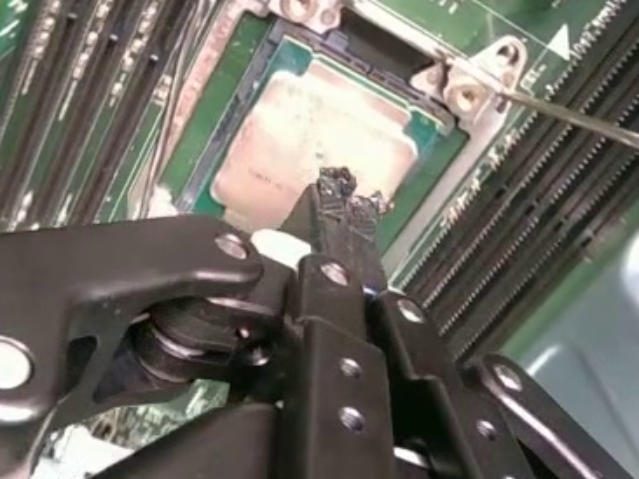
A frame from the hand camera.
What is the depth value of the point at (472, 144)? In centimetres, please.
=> approx. 18.1 cm
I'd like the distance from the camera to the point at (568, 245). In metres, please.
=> approx. 0.198 m
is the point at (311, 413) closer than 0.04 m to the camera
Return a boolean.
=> false
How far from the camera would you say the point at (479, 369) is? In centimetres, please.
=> approx. 12.3 cm
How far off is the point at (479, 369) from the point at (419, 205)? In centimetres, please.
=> approx. 7.4 cm
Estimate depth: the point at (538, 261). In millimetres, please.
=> approx. 200 mm
